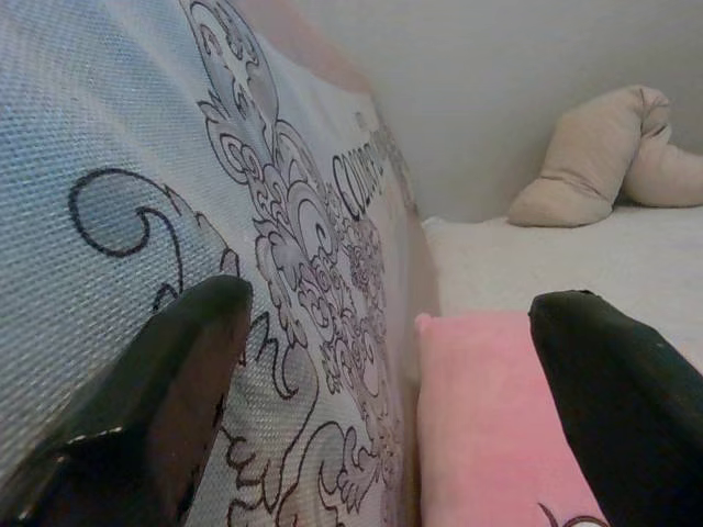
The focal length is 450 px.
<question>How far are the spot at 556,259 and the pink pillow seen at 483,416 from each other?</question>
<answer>26.0 inches.</answer>
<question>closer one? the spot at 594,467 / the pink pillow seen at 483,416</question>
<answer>The spot at 594,467.</answer>
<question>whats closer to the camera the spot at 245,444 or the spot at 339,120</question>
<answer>The spot at 245,444.</answer>
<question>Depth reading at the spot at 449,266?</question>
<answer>37.2 inches.</answer>
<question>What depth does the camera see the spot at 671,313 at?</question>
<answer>24.7 inches.</answer>
